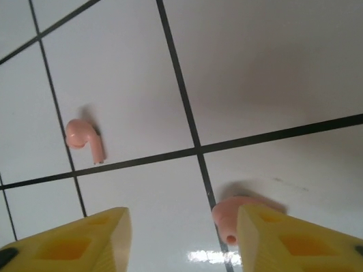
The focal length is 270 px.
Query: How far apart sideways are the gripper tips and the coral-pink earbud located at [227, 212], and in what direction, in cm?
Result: 2.1 cm to the right
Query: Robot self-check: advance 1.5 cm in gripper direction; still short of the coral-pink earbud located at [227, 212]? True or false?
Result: true
